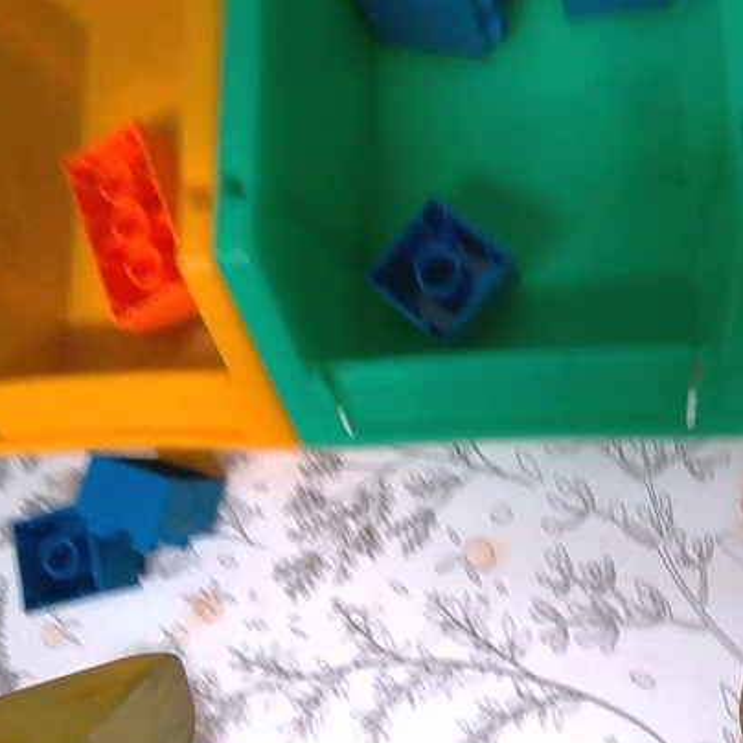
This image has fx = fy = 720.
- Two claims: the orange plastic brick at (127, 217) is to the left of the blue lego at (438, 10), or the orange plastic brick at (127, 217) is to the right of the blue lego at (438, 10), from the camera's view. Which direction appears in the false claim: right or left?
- Right.
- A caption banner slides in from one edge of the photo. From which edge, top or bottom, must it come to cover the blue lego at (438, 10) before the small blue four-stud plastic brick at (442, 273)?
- Top.
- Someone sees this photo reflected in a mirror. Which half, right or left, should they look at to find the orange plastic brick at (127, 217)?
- Right.
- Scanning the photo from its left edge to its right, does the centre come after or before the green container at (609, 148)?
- Before.
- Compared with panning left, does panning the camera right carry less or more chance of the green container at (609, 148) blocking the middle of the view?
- More.
